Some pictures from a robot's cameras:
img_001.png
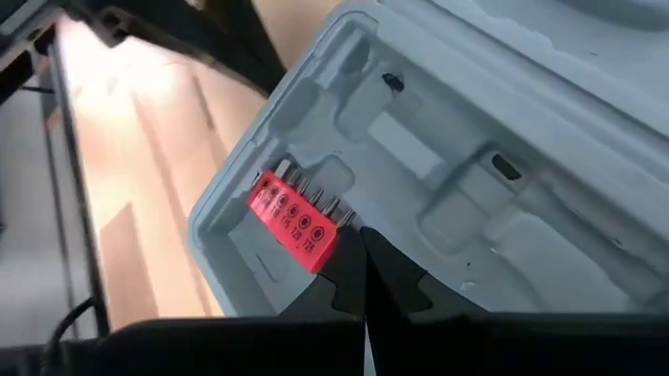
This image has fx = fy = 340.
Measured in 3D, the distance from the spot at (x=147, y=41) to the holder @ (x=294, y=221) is 88 millimetres.
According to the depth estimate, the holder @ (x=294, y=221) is 124 millimetres from the camera.
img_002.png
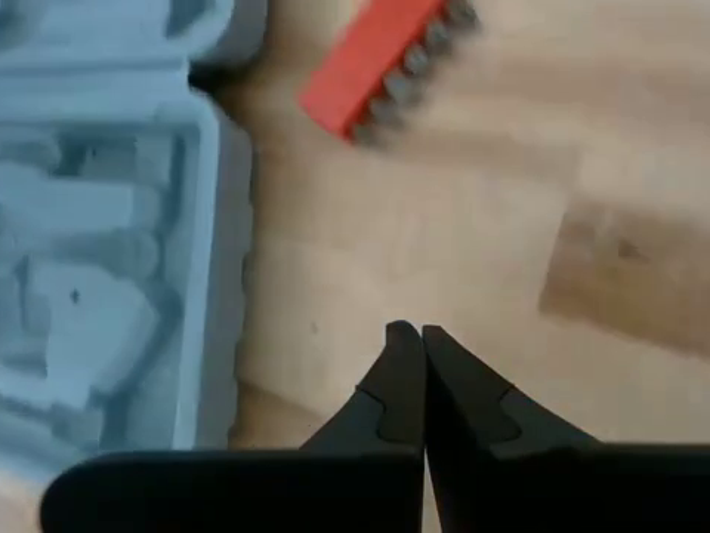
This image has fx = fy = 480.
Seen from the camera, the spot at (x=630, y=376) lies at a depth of 108 millimetres.
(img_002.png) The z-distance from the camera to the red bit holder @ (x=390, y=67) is 126 millimetres.
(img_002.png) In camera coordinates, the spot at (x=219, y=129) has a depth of 134 millimetres.
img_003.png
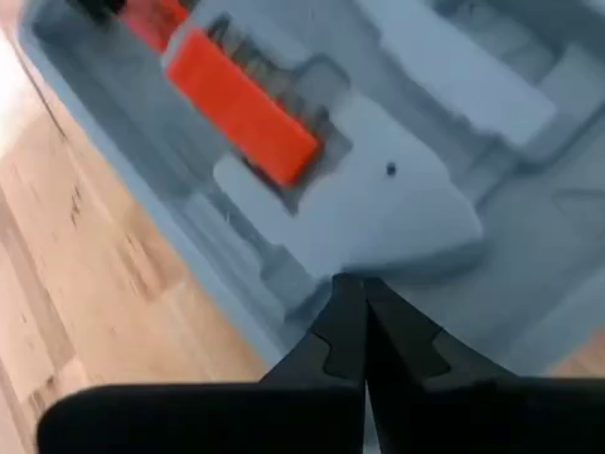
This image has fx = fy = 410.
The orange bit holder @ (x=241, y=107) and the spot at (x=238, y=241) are 40 millimetres apart.
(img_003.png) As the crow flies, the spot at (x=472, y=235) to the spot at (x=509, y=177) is 19 millimetres.
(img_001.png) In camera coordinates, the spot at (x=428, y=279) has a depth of 72 millimetres.
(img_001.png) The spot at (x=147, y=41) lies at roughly 128 millimetres from the camera.
